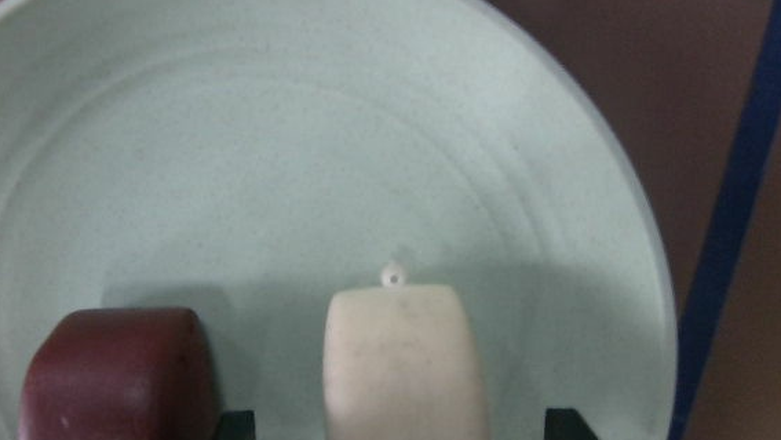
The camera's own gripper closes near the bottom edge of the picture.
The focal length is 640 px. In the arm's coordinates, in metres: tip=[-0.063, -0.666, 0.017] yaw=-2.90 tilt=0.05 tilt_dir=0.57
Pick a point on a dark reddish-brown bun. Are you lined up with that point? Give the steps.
Dark reddish-brown bun: at (119, 407)
Where the gripper would land: (397, 438)
Offset right in the image ≈ -0.061 m
Offset up in the image ≈ 0.018 m
Image right, in the arm's axes = (cos(yaw), sin(yaw)) = (cos(-2.90), sin(-2.90)) = (-0.971, -0.239)
Image up, in the arm's axes = (-sin(yaw), cos(yaw)) = (0.239, -0.971)
Move = offset right × image right + offset up × image up = -0.061 × (-0.971, -0.239) + 0.018 × (0.239, -0.971) = (0.064, -0.003) m
New position = tip + move = (-0.063, -0.666) + (0.064, -0.003) = (0.001, -0.669) m
Distance to move = √(0.064² + (-0.003)²) = 0.064 m
Lined up (within 0.02 m)? 0.064 ≥ 0.02, so no
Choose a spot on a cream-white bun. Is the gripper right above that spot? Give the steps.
Cream-white bun: at (407, 414)
Where the gripper would land: (397, 438)
Offset right in the image ≈ 0.001 m
Offset up in the image ≈ 0.017 m
Image right, in the arm's axes = (cos(yaw), sin(yaw)) = (cos(-2.90), sin(-2.90)) = (-0.971, -0.239)
Image up, in the arm's axes = (-sin(yaw), cos(yaw)) = (0.239, -0.971)
Move = offset right × image right + offset up × image up = 0.001 × (-0.971, -0.239) + 0.017 × (0.239, -0.971) = (0.003, -0.017) m
New position = tip + move = (-0.063, -0.666) + (0.003, -0.017) = (-0.060, -0.683) m
Distance to move = √(0.003² + (-0.017)²) = 0.017 m
Lined up (within 0.02 m)? 0.017 < 0.02, so yes
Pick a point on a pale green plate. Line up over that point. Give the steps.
Pale green plate: at (247, 126)
Where the gripper would land: (397, 438)
Offset right in the image ≈ -0.038 m
Offset up in the image ≈ 0.078 m
Image right, in the arm's axes = (cos(yaw), sin(yaw)) = (cos(-2.90), sin(-2.90)) = (-0.971, -0.239)
Image up, in the arm's axes = (-sin(yaw), cos(yaw)) = (0.239, -0.971)
Move = offset right × image right + offset up × image up = -0.038 × (-0.971, -0.239) + 0.078 × (0.239, -0.971) = (0.056, -0.067) m
New position = tip + move = (-0.063, -0.666) + (0.056, -0.067) = (-0.007, -0.733) m
Distance to move = √(0.056² + (-0.067)²) = 0.087 m
Lined up before the move (within 0.02 m)? 0.087 ≥ 0.02, so no
